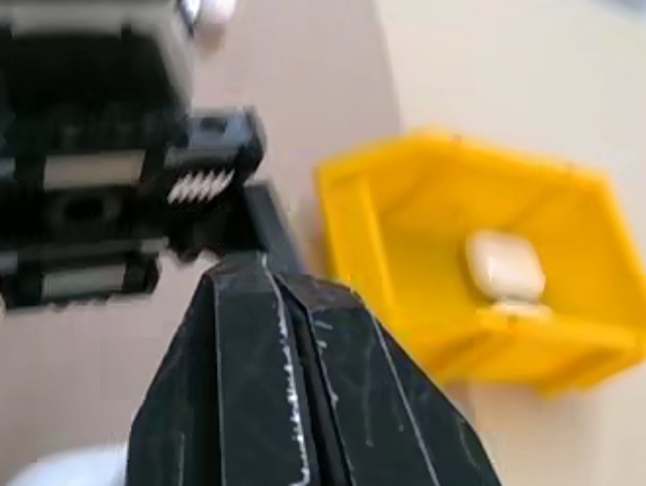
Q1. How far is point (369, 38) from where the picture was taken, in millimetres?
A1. 561 mm

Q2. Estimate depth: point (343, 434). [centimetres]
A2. 6.4 cm

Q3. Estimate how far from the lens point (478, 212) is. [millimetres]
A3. 466 mm

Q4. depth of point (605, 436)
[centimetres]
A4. 47.0 cm

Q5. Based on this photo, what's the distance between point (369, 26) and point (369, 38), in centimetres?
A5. 1.5 cm

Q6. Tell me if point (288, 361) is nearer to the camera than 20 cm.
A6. Yep

